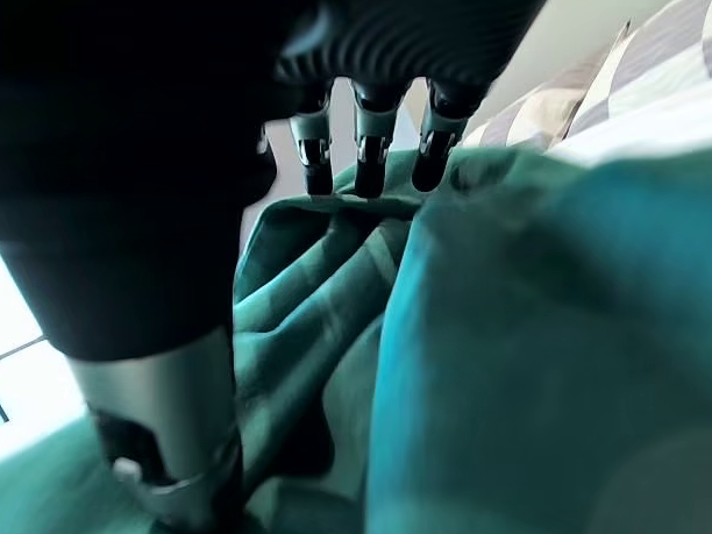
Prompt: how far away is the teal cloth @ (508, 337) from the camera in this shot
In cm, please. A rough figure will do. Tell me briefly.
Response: The z-distance from the camera to the teal cloth @ (508, 337) is 9 cm.

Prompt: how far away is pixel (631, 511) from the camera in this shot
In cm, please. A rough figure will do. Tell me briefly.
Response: The z-distance from the camera to pixel (631, 511) is 6 cm.

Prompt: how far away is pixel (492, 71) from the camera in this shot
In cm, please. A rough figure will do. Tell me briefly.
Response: The z-distance from the camera to pixel (492, 71) is 7 cm.

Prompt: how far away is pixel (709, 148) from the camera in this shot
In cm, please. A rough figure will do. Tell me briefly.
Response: The z-distance from the camera to pixel (709, 148) is 11 cm.

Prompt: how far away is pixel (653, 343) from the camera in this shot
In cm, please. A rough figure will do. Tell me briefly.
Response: The z-distance from the camera to pixel (653, 343) is 8 cm.

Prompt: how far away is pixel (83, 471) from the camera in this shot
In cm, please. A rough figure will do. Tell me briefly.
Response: The z-distance from the camera to pixel (83, 471) is 9 cm.

